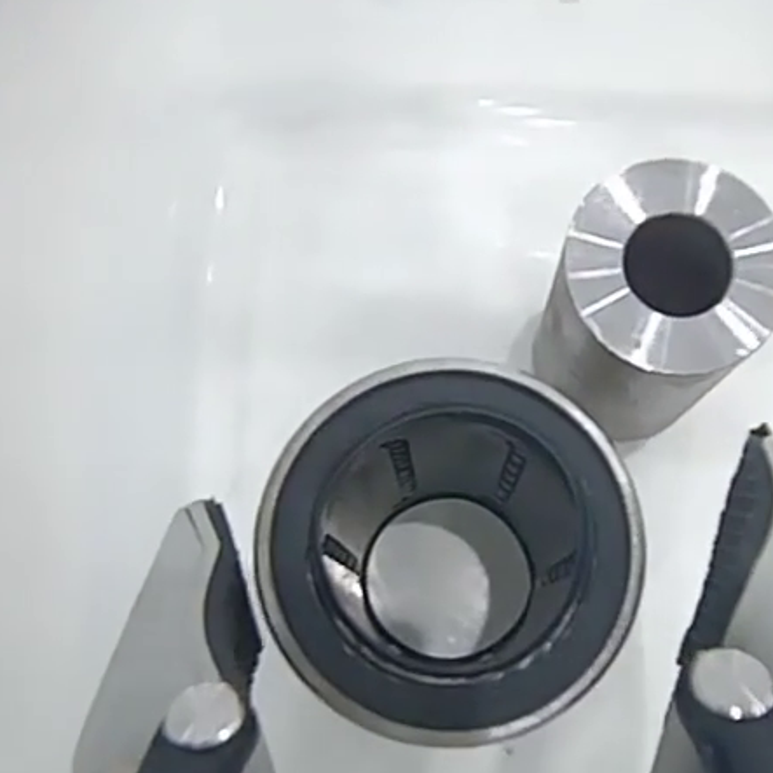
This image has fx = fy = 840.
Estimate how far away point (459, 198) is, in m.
0.187
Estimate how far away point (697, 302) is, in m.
0.135
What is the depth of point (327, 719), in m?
0.170
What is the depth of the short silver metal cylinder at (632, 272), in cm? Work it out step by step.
Actual size ≈ 3.6 cm
Opposite edges: (570, 223), (742, 360)
Size in pixels = √((742 − 570)² + (360 − 223)²) = 220 px
Depth = focal length × actual size ÷ size in pixels = 840 × 3.6 ÷ 220 = 13.7 cm
